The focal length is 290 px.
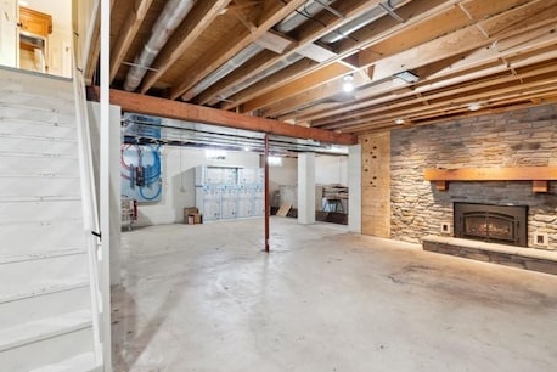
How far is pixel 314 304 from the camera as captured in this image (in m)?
2.81

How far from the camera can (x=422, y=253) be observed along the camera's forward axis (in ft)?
15.5

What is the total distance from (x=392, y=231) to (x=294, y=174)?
6.09 metres

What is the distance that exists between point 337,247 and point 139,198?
18.8 ft

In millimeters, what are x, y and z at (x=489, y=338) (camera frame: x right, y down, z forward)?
(1608, 1158, 2122)

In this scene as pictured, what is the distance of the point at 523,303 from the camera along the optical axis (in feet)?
8.99

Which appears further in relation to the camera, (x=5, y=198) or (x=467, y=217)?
(x=467, y=217)

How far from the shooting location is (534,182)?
3.92 metres

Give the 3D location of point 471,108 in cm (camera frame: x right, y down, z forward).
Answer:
(298, -119, 428)

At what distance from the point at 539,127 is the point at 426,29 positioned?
3.10 m

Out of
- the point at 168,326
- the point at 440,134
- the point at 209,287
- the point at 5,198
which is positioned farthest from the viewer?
the point at 440,134

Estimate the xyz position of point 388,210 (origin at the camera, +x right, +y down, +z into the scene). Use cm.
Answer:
(234, 52, 598)

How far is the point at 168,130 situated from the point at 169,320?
13.8 feet

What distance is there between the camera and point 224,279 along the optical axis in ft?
11.9

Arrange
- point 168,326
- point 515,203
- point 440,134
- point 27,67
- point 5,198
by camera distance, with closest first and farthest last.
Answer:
point 5,198, point 168,326, point 515,203, point 440,134, point 27,67

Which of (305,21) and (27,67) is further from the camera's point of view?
(27,67)

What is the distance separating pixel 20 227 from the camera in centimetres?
190

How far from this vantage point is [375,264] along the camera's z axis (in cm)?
413

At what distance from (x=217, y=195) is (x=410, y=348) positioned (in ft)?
24.7

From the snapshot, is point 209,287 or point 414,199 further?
point 414,199

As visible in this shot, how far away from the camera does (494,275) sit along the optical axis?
3577 millimetres

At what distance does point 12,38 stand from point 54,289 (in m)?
5.09

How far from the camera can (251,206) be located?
968cm
